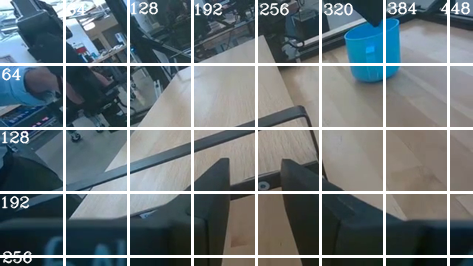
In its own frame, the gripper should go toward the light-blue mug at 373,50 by 21.7 cm right and 4.4 cm up.
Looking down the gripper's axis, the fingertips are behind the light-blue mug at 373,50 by 32.9 cm.
